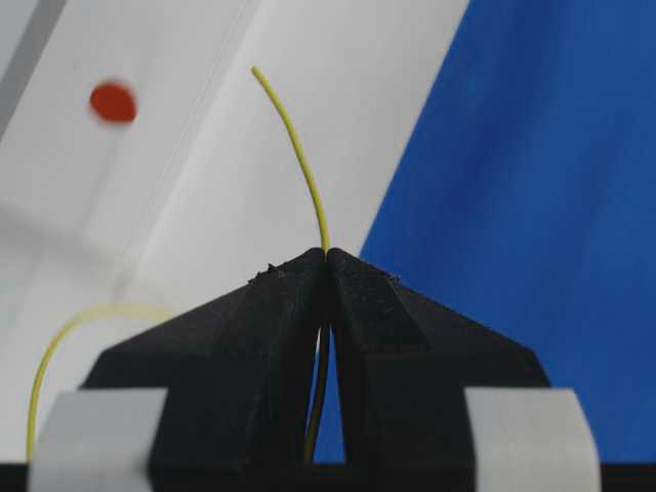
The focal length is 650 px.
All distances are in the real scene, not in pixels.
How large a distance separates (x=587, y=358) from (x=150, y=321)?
208 mm

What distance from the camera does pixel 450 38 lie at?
280mm

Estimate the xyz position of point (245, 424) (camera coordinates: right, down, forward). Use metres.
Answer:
(-0.007, 0.018, 0.066)

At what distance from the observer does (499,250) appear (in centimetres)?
30.4

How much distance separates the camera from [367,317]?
0.10m

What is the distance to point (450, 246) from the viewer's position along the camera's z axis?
0.976 ft

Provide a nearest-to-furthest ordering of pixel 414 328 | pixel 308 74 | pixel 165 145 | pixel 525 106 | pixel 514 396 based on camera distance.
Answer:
1. pixel 514 396
2. pixel 414 328
3. pixel 165 145
4. pixel 308 74
5. pixel 525 106

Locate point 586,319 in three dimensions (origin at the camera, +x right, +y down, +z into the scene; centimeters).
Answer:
(13.1, 3.8, 31.6)

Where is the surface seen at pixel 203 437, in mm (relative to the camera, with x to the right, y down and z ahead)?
(-11, 19, 65)

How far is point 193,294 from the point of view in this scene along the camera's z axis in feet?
0.86

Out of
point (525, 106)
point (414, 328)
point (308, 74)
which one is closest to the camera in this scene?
point (414, 328)

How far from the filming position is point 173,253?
0.26 meters

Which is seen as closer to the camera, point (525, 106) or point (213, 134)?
point (213, 134)

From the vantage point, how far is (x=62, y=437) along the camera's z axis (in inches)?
2.57

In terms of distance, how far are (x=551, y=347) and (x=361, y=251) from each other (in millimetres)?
107

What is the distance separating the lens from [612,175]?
0.32 metres

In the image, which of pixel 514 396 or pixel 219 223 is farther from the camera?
pixel 219 223

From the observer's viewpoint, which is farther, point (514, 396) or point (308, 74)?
point (308, 74)

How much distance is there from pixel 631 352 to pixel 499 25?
0.17 metres

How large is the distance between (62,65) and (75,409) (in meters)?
0.19

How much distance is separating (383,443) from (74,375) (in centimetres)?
21.2

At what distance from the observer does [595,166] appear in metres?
0.31
